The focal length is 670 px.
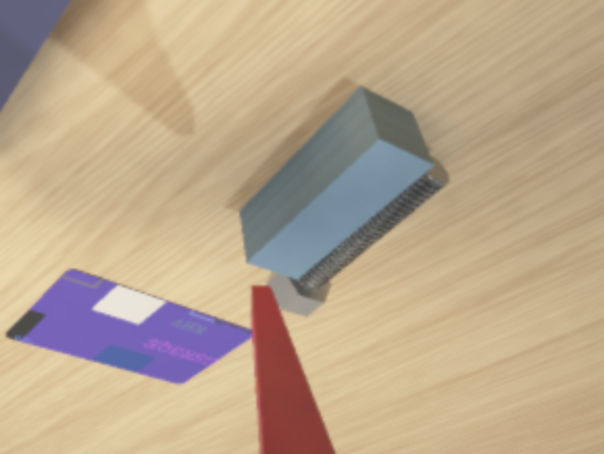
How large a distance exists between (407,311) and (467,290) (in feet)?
0.081

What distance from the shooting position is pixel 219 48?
0.533 feet

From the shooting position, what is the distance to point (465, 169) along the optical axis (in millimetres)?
215

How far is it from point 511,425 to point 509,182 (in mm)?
221

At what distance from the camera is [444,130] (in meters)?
0.199

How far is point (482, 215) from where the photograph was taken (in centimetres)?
23.5

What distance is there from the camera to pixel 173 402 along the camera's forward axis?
0.316 metres

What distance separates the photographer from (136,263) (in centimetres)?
22.5

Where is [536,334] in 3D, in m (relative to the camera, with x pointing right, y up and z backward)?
(0.101, -0.047, -0.311)

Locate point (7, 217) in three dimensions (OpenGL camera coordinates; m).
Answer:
(-0.091, 0.003, -0.197)

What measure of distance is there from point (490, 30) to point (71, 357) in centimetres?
20.0

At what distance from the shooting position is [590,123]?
0.680 feet

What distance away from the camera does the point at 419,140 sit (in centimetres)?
18.2
